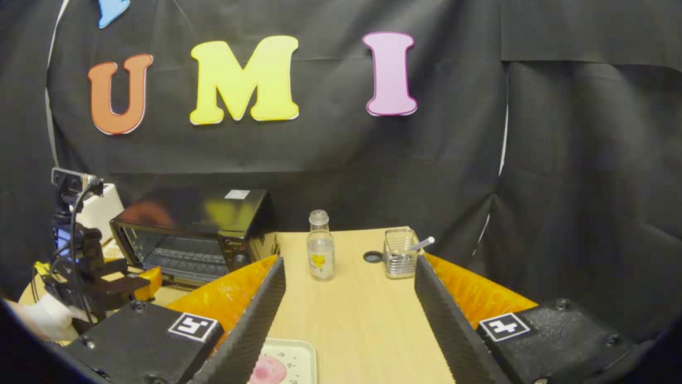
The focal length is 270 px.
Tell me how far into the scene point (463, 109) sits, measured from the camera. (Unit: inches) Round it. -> roughly 31 in
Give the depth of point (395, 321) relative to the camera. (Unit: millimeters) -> roughly 467 mm
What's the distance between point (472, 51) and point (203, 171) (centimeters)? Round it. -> roughly 102 cm
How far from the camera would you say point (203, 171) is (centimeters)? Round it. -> roughly 77 cm
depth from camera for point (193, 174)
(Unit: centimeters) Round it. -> roughly 76 cm
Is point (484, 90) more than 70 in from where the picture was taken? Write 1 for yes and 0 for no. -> 0
